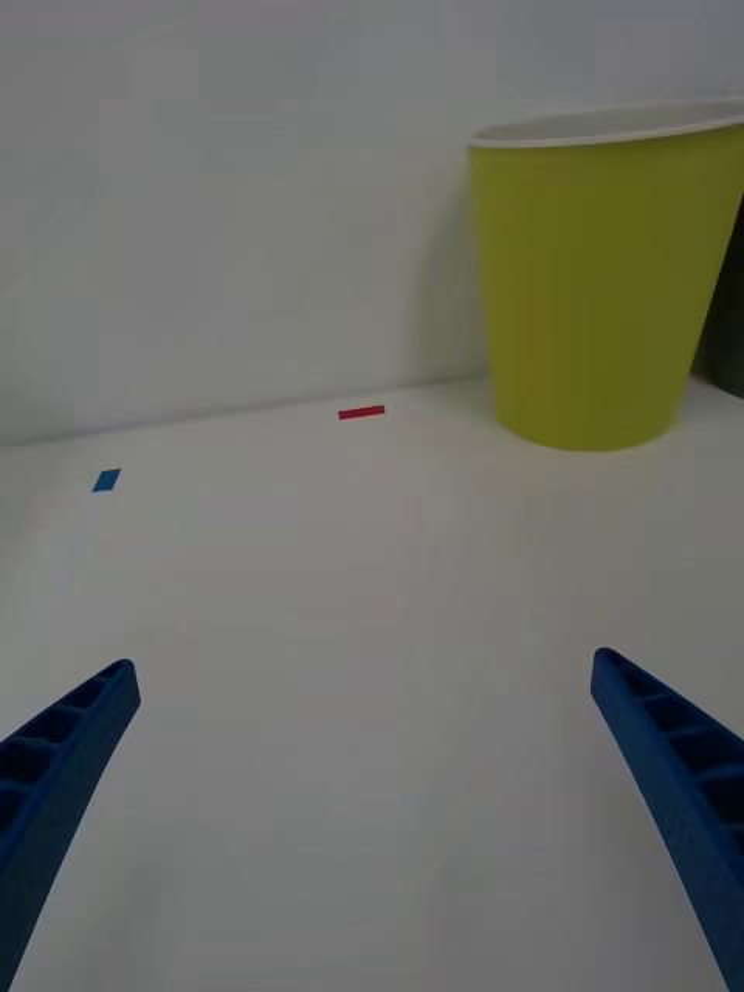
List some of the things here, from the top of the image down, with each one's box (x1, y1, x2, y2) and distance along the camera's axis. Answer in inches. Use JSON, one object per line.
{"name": "yellow-green paper cup", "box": [470, 99, 744, 450], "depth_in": 15.3}
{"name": "red tape piece", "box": [338, 405, 386, 420], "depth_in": 23.6}
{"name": "blue tape piece", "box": [93, 468, 121, 493], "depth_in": 21.5}

